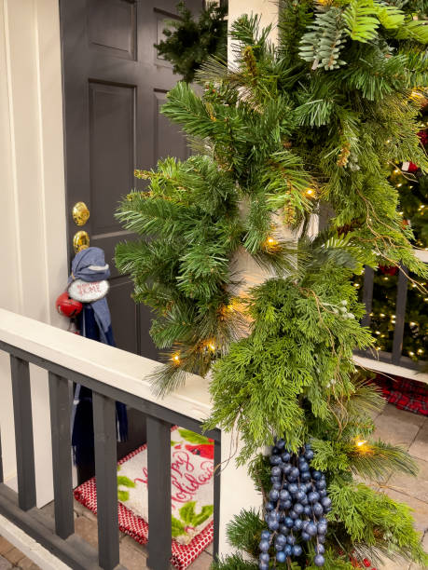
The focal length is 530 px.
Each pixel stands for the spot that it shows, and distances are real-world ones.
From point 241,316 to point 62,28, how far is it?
1588mm

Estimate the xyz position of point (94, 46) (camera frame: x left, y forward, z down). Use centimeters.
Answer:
(48, 212, -95)

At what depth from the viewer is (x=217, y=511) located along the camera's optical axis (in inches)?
45.7

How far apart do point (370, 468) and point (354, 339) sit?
0.82 feet

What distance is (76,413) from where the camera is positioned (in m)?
2.24

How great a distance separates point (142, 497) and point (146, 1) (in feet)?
7.01

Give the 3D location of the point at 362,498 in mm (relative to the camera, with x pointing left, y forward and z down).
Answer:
(-243, 873, 351)

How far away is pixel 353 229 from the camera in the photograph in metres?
0.93

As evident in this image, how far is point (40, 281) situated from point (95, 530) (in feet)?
3.40

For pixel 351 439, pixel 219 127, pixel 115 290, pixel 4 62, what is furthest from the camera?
pixel 115 290

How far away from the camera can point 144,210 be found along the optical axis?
901mm

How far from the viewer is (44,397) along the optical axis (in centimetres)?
220

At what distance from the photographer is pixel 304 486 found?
0.87m

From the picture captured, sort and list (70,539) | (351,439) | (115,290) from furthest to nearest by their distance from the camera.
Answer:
(115,290) > (70,539) > (351,439)

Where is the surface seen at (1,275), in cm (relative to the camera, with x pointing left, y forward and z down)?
(80, 200, -4)

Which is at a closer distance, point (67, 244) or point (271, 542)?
point (271, 542)

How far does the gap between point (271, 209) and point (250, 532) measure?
1.95ft

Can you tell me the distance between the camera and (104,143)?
2.26 meters

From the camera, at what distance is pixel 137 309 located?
8.37 ft

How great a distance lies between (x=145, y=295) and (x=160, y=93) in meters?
1.72

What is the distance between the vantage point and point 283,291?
0.85 m

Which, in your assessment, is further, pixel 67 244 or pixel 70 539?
pixel 67 244
